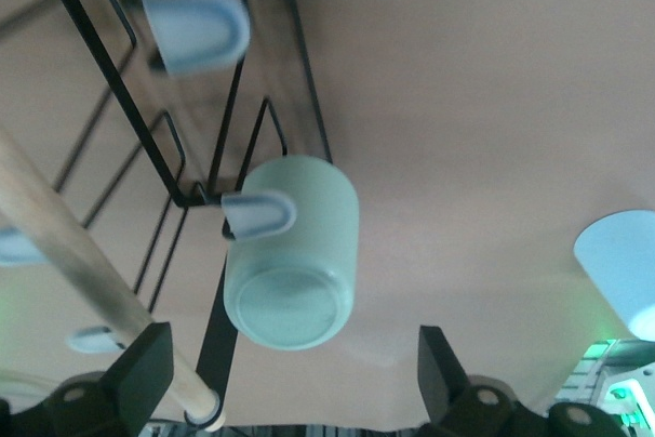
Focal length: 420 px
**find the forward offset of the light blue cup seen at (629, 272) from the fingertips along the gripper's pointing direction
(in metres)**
Roughly 0.152m.

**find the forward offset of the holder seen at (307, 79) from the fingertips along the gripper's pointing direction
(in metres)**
Roughly 0.127m.

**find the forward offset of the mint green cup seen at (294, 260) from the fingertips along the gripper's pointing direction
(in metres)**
Roughly 0.034m.

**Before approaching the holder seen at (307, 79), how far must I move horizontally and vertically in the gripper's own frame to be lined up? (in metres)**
Move 0.001m to the left and 0.114m up.

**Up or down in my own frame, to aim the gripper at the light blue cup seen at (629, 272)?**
Shift down.

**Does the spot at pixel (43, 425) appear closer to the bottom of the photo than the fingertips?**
Yes.

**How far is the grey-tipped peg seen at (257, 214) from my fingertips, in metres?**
The grey-tipped peg seen at (257, 214) is 0.051m away.

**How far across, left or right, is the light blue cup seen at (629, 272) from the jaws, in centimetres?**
Should be 24.7cm to the right.

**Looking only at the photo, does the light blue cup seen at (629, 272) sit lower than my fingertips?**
No.

